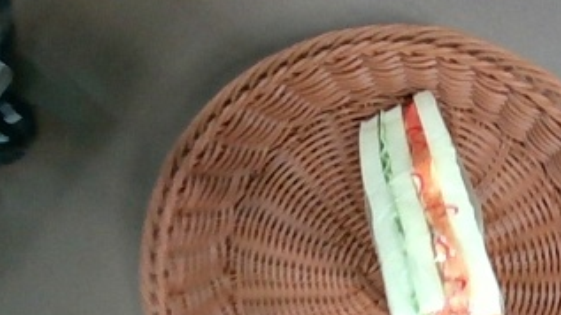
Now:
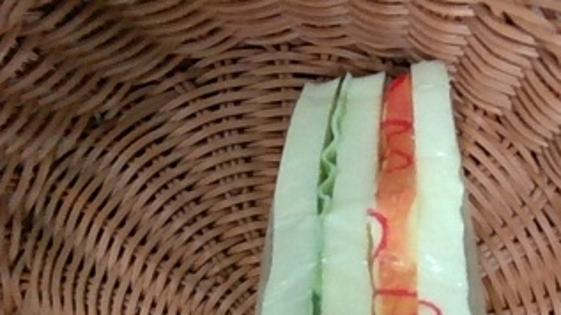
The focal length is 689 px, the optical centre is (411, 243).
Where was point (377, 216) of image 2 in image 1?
[416, 174]
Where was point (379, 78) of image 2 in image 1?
[398, 108]
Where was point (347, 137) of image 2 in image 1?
[390, 142]
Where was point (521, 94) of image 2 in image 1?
[475, 95]
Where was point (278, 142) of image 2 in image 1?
[354, 157]
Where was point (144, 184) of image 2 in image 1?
[286, 204]
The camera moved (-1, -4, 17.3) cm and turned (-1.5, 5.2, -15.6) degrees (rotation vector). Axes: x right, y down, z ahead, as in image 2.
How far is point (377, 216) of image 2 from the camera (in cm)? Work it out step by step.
Same point in image 1: (416, 174)
Lens distortion: small
With the camera's turn undone = (416, 174) rotated by (1.5, -5.2, 15.6) degrees = (375, 151)
Parallax in y = 151 − 216 = -65 px
Pixels from centre = 151 − 243 = -92 px
Depth = (focal length × move down − pixels from centre × move ahead) / parallax = (689 × (-4) − (-92) × 17.3) / (-65) = (-2756 − (-1591.6)) / (-65) = -1164.4 / (-65) = 17.9 cm
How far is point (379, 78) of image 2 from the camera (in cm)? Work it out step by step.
Same point in image 1: (398, 108)
Lens distortion: small
With the camera's turn undone = (398, 108) rotated by (1.5, -5.2, 15.6) degrees = (375, 82)
Parallax in x = 375 − 379 = -4 px, too small to triangulate
Depth ≈ 20.8 cm
